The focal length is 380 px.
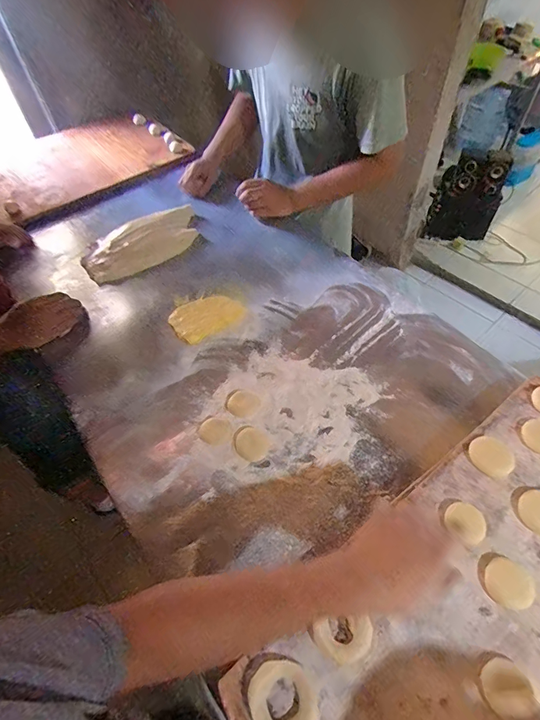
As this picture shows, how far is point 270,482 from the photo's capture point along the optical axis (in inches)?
22.13

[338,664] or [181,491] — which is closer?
[338,664]

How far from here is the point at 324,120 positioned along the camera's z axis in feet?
2.836

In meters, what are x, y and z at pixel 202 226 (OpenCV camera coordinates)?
(-0.165, -0.327, 0.933)

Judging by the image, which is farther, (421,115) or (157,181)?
(421,115)

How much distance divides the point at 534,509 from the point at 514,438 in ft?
0.335

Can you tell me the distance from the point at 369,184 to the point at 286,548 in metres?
1.739

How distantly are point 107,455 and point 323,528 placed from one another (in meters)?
0.346

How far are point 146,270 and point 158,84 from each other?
2.351 ft

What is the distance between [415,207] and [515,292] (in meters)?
0.715

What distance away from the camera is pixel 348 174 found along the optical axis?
0.986m

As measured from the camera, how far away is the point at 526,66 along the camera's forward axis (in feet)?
6.768

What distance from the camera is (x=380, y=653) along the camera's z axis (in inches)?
15.76

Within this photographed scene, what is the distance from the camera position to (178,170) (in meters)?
1.039

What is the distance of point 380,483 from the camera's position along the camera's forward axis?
552 millimetres

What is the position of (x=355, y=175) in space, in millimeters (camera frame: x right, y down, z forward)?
(223, -482, 995)

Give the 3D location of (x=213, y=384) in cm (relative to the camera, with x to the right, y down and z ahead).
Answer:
(-9.8, 4.3, 66.6)

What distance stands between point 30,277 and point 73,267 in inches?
5.20

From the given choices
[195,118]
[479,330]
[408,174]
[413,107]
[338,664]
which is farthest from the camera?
[479,330]

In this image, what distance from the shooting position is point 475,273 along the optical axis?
216.5cm

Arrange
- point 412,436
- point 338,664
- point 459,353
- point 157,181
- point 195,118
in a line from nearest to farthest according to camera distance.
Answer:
point 338,664
point 412,436
point 459,353
point 157,181
point 195,118

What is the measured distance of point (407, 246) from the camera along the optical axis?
2063 mm

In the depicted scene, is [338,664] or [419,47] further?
[419,47]
